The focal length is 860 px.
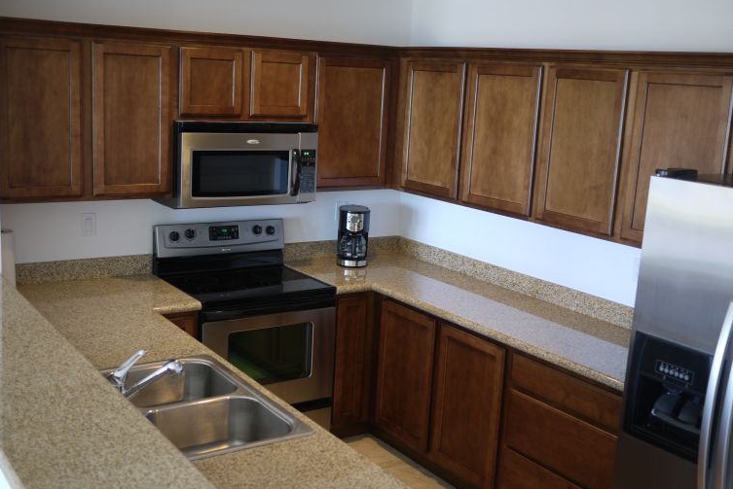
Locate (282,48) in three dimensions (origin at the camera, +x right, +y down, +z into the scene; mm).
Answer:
(-405, -951, 4143)

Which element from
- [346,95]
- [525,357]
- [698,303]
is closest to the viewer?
[698,303]

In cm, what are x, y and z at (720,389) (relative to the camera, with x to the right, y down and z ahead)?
(108, 44, 260)

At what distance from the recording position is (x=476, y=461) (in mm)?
3891

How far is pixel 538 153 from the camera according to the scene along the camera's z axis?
3.78 metres

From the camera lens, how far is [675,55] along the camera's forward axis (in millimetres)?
3152

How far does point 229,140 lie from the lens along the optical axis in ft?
13.1

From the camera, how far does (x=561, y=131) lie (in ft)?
12.0

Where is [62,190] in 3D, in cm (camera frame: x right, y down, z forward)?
(-131, -23, 369)

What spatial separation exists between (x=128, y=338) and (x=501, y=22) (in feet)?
7.96

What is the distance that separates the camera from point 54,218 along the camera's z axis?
4004 mm

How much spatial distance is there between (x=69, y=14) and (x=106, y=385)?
93.6 inches

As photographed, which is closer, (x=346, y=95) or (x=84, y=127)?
(x=84, y=127)

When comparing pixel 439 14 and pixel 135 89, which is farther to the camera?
pixel 439 14

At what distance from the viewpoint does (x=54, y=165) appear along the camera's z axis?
3.66m

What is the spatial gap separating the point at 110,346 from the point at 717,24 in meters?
2.64

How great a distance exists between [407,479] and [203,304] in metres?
1.32

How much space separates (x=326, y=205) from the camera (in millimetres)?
4838

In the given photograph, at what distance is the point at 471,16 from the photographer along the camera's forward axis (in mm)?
4494

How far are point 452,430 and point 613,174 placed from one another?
1.43 m

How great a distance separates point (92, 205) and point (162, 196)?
0.38 m

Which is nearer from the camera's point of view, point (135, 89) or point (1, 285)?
point (1, 285)

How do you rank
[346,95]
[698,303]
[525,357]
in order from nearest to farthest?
1. [698,303]
2. [525,357]
3. [346,95]
